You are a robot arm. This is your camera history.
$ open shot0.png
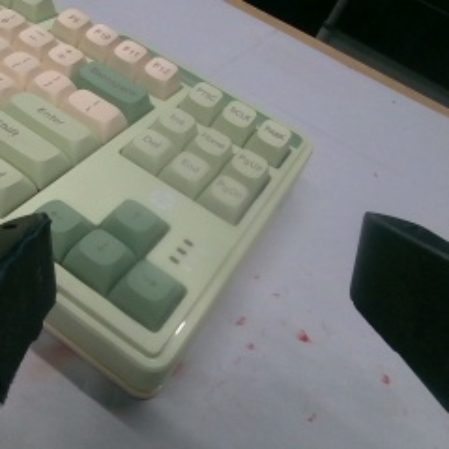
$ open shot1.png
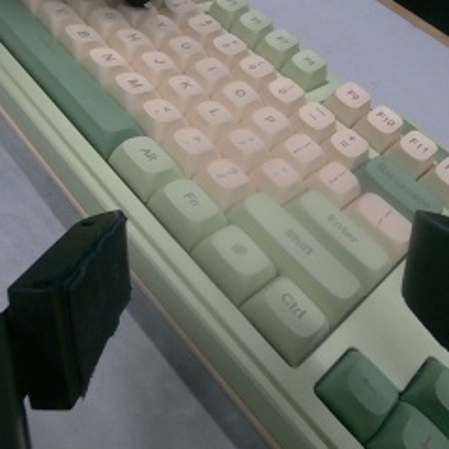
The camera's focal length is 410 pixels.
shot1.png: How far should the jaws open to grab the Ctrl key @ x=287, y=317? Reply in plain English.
I'd say 2.2 centimetres.
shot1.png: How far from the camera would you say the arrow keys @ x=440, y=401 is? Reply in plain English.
About 11.2 centimetres from the camera.
